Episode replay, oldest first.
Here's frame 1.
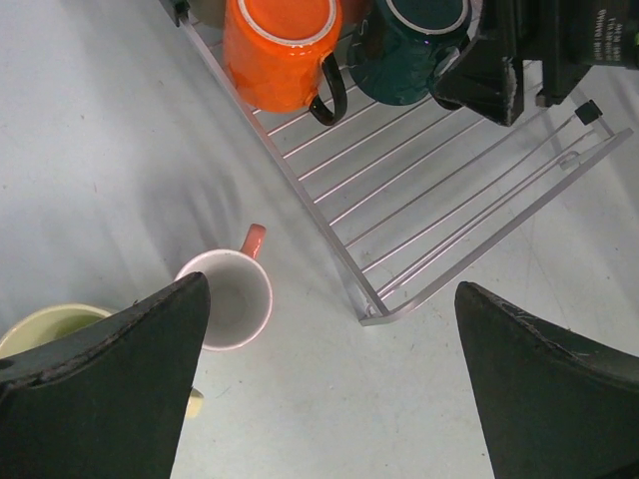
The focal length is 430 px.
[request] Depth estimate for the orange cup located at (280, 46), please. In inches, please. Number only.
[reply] 11.6
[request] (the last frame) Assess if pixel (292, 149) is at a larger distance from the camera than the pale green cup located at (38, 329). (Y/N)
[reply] Y
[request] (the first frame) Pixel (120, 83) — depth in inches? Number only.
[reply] 15.8
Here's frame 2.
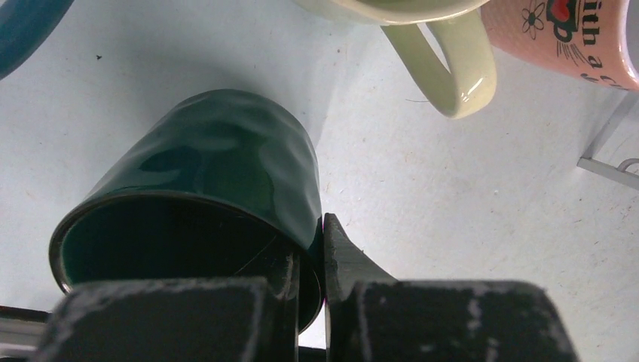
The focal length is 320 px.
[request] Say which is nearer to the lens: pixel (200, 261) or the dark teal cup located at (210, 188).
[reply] dark teal cup located at (210, 188)
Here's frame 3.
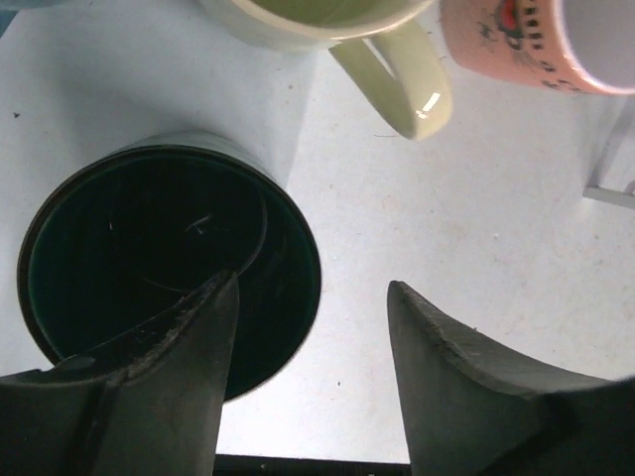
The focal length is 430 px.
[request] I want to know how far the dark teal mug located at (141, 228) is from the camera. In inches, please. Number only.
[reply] 7.9
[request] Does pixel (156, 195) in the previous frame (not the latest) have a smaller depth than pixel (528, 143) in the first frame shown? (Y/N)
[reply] Y
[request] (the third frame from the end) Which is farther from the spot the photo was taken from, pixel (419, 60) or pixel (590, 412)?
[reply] pixel (419, 60)
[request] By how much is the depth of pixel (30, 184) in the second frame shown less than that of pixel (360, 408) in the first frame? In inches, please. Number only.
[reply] 8.1
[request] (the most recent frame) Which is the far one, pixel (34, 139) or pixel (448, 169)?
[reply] pixel (448, 169)
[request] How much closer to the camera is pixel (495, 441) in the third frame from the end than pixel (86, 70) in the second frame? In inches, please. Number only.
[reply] 1.8
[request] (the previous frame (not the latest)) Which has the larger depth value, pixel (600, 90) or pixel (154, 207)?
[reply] pixel (600, 90)
